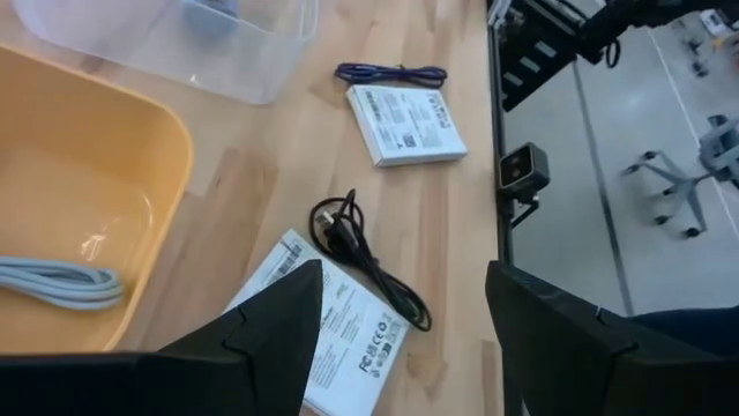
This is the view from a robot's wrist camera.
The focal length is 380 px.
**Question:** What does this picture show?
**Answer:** A gripper is held over a wooden table with bundled cables, white boxes with printed labels and plastic bins, with a pale floor off to the right.

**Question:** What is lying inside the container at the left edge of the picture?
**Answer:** A bundled light grey cable

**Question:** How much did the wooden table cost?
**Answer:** The photo doesn't show what the table cost, so I can't tell.

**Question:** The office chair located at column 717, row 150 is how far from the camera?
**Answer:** 2.38 m.

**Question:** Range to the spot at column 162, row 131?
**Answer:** 0.19 m.

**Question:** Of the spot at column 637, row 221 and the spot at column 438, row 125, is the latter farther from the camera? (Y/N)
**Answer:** N.

